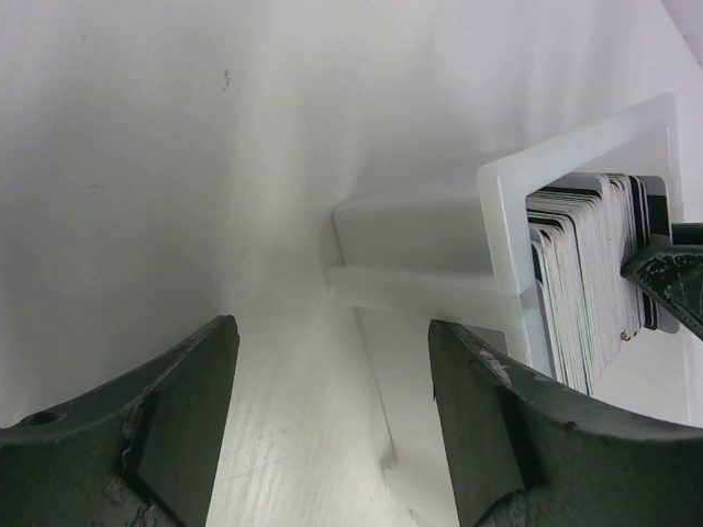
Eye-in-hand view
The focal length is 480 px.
Which is at less depth: point (323, 334) or point (25, 126)? Tell me briefly.

I'd say point (25, 126).

depth from camera for point (311, 48)
[cm] Tell me briefly.

Depth: 16.5 cm.

Given point (288, 85) and point (31, 248), return the one closer to the camera. Tell me briefly.

Looks like point (31, 248).

Point (494, 166) is how far from the camera (cm)? Tell me briefly.

It's about 10.8 cm away.

Judging from the image, how far is point (25, 126) from point (31, 248) (cm)? Tell me briefly.

3.0 cm

